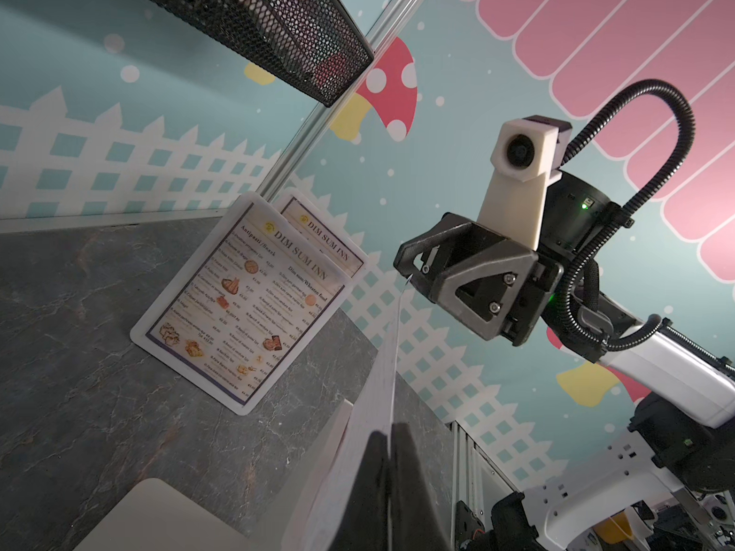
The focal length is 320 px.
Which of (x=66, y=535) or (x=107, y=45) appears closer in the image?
(x=66, y=535)

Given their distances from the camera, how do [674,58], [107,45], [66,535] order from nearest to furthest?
[66,535] < [107,45] < [674,58]

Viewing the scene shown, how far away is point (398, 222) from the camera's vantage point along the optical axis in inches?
29.47

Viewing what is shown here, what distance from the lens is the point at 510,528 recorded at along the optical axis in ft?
1.525

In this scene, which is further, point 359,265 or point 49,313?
point 359,265

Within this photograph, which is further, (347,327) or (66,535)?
(347,327)

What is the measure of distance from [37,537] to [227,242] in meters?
0.266

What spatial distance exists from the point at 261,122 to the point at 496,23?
50.4 cm

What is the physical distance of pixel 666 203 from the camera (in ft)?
1.908

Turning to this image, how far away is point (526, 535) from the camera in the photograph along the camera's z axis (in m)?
0.448

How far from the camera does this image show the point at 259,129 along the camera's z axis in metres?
0.641

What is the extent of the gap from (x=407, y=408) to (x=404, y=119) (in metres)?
0.609

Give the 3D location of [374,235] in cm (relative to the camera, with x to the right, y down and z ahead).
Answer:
(1.9, -9.2, 77.4)

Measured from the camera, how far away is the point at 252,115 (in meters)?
0.597

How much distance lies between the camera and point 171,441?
0.352m

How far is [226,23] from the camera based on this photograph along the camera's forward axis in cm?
23.3

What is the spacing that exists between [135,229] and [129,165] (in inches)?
3.48

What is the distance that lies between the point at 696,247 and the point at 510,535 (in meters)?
0.611

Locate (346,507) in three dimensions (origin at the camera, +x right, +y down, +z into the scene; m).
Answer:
(-0.004, 0.045, 0.067)

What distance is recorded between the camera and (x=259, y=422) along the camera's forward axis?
0.438m

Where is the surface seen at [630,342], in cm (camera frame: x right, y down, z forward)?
(25.7, 6.2, 29.5)

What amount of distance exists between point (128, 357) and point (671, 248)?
3.011ft

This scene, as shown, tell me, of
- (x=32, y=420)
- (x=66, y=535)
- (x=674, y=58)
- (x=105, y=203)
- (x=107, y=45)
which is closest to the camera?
(x=66, y=535)
